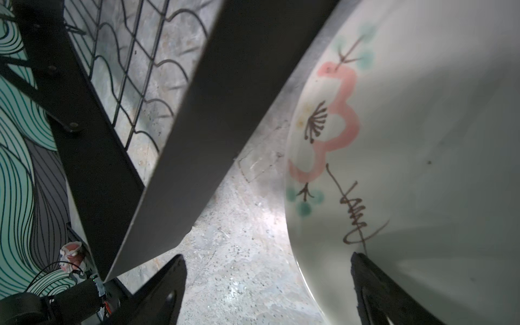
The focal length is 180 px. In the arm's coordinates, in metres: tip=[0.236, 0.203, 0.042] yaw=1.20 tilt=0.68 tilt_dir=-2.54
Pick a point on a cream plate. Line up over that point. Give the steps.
Cream plate: at (403, 179)
Spot straight below the gripper: (288, 240)
Offset right in the image ≈ 0.056 m
Offset up in the image ≈ 0.042 m
Image right, in the arm's axes = (cos(yaw), sin(yaw)) = (cos(1.20), sin(1.20)) = (0.362, 0.932)
Image up, in the arm's axes = (-sin(yaw), cos(yaw)) = (-0.932, 0.362)
Move = offset right * image right + offset up * image up = 0.056 * (0.362, 0.932) + 0.042 * (-0.932, 0.362) = (-0.019, 0.067) m
Target = tip + move = (0.236, 0.203) + (-0.019, 0.067) = (0.217, 0.270) m
Distance to move = sqrt((-0.019)^2 + 0.067^2) = 0.070 m
Lined up before moving (within 0.02 m)? 0.070 >= 0.02, so no
